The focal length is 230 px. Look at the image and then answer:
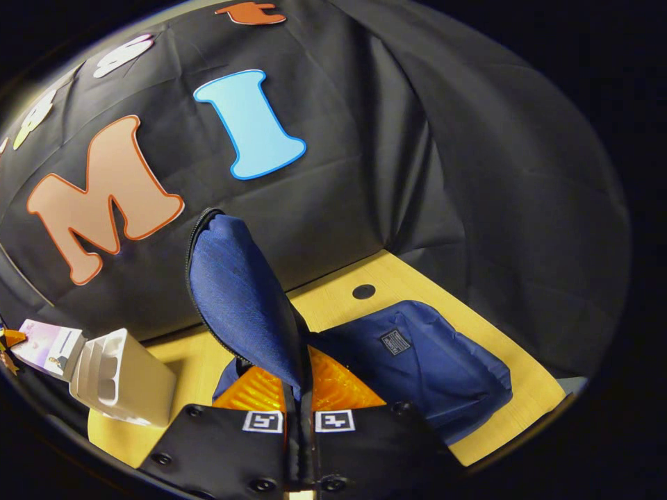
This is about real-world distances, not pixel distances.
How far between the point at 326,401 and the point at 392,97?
60.8 cm

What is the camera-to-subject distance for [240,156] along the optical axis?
33.3cm

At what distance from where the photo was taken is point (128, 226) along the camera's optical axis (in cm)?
27.9

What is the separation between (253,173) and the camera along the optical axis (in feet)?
1.176

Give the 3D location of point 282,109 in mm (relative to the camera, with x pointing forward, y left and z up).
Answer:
(321, 81, 295)

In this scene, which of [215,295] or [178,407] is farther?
[178,407]

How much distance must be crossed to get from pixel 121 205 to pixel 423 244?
783mm

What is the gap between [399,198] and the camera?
1.787ft

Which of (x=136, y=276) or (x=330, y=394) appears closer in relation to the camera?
(x=330, y=394)

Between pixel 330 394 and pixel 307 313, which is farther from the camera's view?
pixel 307 313

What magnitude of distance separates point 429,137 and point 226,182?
51.3cm

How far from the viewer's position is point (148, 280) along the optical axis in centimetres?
34.9

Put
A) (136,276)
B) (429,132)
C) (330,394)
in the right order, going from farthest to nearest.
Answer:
(429,132), (136,276), (330,394)

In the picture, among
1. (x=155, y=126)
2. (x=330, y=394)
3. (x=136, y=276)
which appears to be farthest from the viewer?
(x=136, y=276)

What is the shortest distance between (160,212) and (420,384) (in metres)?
0.507

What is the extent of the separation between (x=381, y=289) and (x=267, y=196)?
13.24 inches

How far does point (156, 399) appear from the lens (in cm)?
23.1

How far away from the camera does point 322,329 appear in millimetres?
429

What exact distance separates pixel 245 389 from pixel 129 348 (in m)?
0.437

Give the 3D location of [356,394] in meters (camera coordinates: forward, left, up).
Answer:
(0.079, -0.013, -0.072)

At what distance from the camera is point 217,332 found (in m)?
0.082

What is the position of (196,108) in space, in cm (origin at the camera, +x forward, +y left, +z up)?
(25.3, 22.3, 28.7)

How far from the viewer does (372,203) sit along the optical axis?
508mm
